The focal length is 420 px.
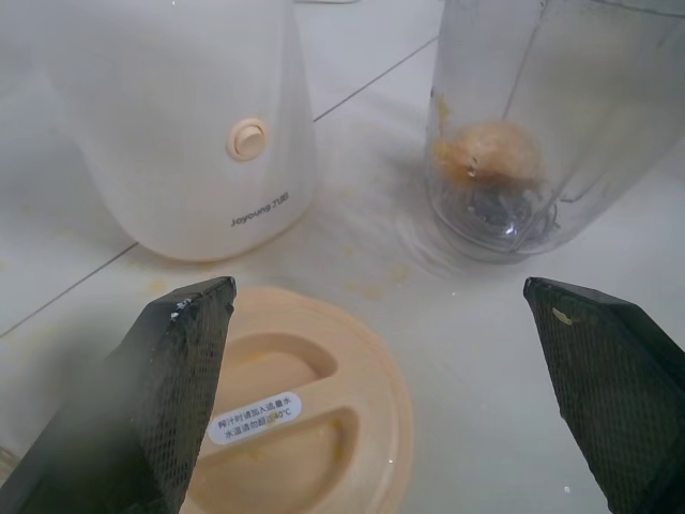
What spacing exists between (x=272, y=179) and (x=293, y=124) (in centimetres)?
3.2

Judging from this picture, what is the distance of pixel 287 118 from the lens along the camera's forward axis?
22.3cm

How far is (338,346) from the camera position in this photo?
204 millimetres

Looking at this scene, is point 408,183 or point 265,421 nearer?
point 265,421

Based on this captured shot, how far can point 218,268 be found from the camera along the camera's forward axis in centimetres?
25.6

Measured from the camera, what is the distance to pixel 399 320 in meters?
0.237

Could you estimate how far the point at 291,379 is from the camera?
7.74 inches

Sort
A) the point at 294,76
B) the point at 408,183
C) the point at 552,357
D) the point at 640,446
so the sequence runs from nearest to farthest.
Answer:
1. the point at 640,446
2. the point at 552,357
3. the point at 294,76
4. the point at 408,183

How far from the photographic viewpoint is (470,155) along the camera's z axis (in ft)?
0.681

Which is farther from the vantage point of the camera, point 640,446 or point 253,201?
point 253,201

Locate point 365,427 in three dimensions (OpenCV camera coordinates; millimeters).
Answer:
(10, 73, 181)

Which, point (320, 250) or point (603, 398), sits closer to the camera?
point (603, 398)

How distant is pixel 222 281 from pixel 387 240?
187 millimetres

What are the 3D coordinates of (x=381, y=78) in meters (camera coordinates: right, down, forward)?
(0.036, -0.162, 0.381)

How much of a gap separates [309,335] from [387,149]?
0.177m

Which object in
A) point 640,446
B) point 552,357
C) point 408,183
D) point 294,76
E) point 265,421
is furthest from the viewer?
point 408,183

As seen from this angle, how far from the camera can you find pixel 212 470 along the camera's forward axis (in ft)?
0.538

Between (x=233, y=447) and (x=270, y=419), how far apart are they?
0.057 ft

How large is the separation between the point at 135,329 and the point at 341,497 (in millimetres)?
132

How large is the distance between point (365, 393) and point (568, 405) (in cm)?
11.8

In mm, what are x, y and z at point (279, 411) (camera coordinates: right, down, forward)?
(-25, 63, 172)

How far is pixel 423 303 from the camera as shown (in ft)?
0.802

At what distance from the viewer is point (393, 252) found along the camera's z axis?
266 millimetres
